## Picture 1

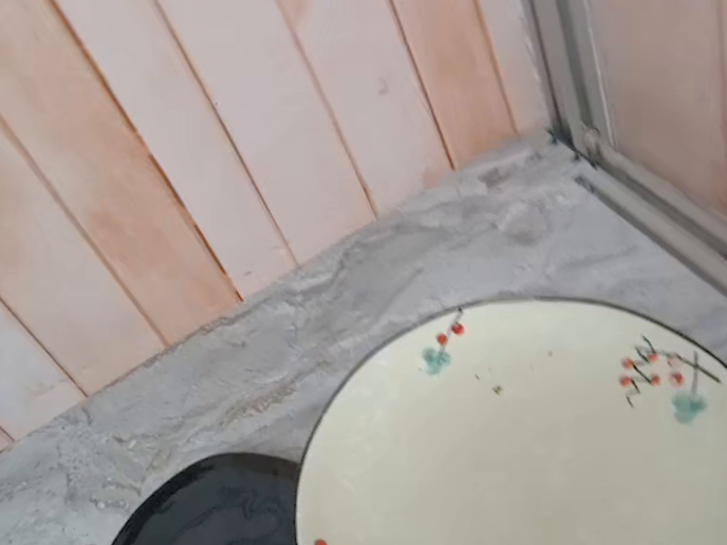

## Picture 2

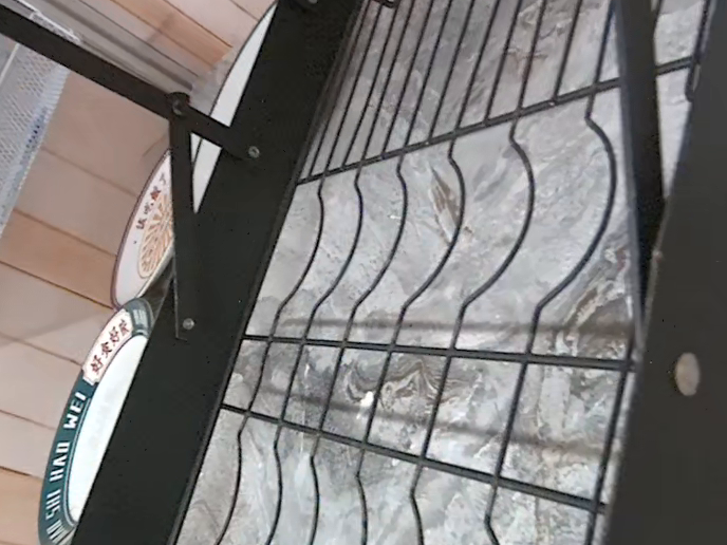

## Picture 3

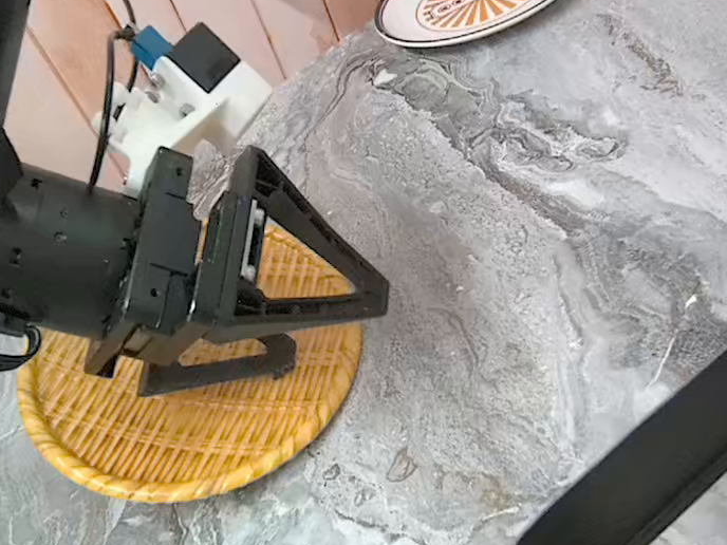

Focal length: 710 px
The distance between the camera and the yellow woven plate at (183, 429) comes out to 35.4 centimetres.
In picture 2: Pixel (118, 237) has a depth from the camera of 82.1 centimetres.
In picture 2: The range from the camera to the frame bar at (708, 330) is 14.8 centimetres.
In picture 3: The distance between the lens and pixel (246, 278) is 24.6 centimetres.
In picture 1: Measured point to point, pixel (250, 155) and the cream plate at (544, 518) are 30.1 centimetres apart.
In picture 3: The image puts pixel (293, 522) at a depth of 31.0 centimetres.
